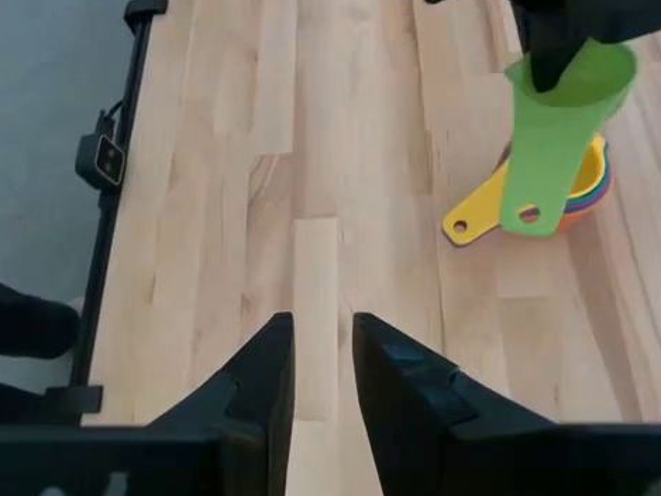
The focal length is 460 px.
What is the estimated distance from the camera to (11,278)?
1.411 meters

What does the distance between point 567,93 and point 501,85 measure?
0.212 meters

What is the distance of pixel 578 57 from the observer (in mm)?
287

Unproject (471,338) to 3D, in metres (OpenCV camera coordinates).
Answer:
(0.120, 0.078, 0.404)

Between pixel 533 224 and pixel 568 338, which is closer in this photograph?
pixel 533 224

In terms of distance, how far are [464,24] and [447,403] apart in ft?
1.816

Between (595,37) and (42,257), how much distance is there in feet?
5.354

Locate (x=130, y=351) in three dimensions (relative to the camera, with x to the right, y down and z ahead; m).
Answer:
(-0.195, 0.101, 0.425)

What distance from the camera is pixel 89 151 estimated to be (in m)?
0.451

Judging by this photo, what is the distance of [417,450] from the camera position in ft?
0.243

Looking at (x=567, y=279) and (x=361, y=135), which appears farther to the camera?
(x=361, y=135)

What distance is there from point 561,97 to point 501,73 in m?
0.221

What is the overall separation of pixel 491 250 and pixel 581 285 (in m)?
0.078

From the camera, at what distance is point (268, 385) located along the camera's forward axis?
69 millimetres

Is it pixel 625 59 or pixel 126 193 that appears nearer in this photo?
pixel 625 59

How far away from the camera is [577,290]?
0.411 metres

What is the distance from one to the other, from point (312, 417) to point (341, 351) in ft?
0.204

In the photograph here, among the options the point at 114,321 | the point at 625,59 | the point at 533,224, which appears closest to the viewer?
the point at 625,59

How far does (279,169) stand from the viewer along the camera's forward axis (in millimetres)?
483

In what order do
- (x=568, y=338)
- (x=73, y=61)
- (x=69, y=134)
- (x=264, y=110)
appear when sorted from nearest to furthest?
(x=568, y=338), (x=264, y=110), (x=69, y=134), (x=73, y=61)

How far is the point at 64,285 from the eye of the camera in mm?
1380

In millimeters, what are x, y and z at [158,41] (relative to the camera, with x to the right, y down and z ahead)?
(-224, -269, 573)

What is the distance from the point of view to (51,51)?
1788mm
